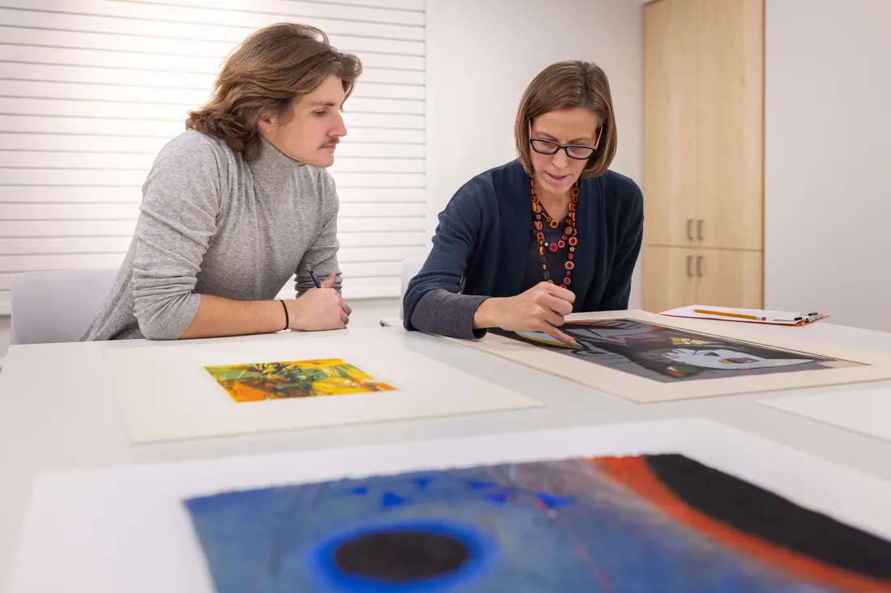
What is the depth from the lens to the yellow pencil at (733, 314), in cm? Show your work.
Edge pixels: (694, 310), (764, 318)
True size across the line of sight ≈ 13.8 cm
Size in pixels = √((764 − 694)² + (318 − 310)²) = 70 px
Focal length ≈ 770 px
Distance = focal length × true size ÷ size in pixels = 770 × 13.8 ÷ 70 = 151.8 cm
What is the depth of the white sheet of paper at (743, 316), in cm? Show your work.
Edge pixels: (666, 310), (819, 319)
True size across the line of sight ≈ 30.5 cm
Size in pixels = √((819 − 666)² + (319 − 310)²) = 153 px
Distance = focal length × true size ÷ size in pixels = 770 × 30.5 ÷ 153 = 153.5 cm
